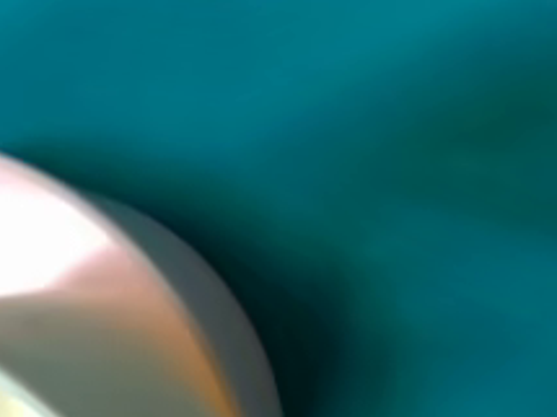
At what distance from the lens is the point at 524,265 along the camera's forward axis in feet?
0.49

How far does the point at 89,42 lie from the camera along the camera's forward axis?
0.569 ft

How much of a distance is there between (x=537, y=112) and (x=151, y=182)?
0.243ft

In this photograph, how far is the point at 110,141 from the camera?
0.569 ft

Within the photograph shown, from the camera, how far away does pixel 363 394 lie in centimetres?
16.1

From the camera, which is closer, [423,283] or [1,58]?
[423,283]

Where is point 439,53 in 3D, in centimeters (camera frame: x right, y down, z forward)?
(2.8, -2.7, 15.3)

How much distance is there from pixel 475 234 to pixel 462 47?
0.107 feet

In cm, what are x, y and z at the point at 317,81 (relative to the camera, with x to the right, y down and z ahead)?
(0.7, -2.3, 16.0)

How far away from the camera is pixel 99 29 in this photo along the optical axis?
173mm

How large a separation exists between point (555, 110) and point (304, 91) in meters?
0.04

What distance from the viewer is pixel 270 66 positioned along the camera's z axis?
16.2cm

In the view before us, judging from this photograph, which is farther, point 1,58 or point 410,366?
point 1,58

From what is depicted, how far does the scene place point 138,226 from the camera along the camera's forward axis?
16.6cm

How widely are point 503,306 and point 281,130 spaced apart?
0.172ft

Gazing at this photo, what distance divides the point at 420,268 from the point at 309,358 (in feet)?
0.09

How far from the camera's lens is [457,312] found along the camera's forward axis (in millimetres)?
155

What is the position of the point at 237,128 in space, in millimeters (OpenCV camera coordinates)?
(-8, -15, 165)

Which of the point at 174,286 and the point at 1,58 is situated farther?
the point at 1,58

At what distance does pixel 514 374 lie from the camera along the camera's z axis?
152 mm

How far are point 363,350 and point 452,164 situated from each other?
1.51 inches
